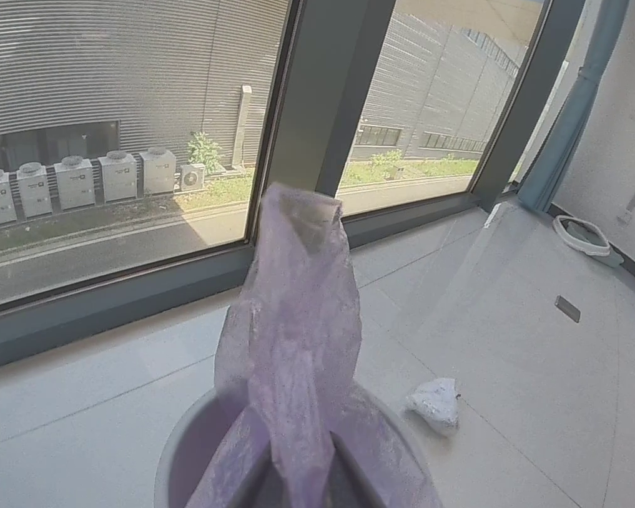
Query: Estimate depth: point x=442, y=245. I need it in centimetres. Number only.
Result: 119.0
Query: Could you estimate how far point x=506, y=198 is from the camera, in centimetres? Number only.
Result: 213.6
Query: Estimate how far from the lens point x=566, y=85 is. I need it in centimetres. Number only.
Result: 177.0
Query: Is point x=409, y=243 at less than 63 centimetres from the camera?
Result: Nope.
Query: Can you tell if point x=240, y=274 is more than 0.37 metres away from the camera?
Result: Yep.
